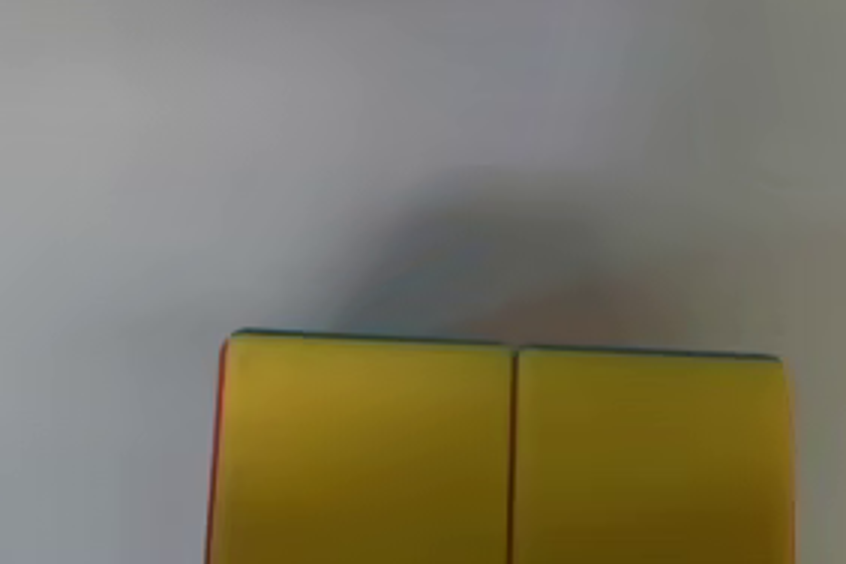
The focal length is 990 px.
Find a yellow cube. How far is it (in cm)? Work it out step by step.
Location: (652, 430)
Opposite edges: (514, 494), (793, 494)
Size in the image = 793 - 514 = 279 px
Physical size ~ 2.6 cm
Distance = focal length * physical size / size in the image = 990 * 2.6 / 279 = 9.2 cm
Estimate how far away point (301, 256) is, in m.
0.138
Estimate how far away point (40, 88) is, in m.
0.137
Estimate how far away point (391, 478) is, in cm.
8.9
